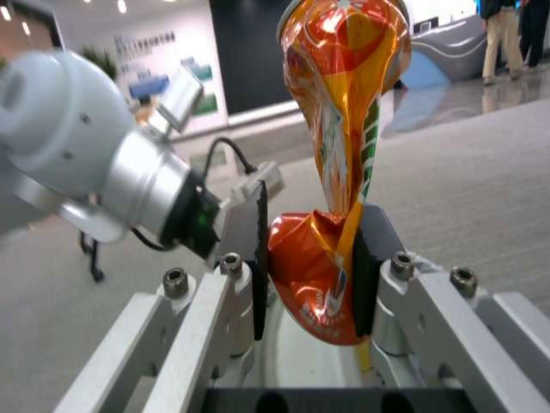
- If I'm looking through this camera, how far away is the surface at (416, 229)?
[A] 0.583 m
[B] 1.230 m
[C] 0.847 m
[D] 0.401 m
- B
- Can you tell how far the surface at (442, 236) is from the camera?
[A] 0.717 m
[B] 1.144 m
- B
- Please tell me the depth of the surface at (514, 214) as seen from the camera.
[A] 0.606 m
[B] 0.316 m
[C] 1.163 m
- C
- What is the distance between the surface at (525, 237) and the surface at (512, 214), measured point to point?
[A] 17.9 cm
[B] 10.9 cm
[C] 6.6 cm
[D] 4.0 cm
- A
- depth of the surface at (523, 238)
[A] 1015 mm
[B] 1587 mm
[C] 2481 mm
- A
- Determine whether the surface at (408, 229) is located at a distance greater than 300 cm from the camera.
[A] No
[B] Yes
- A
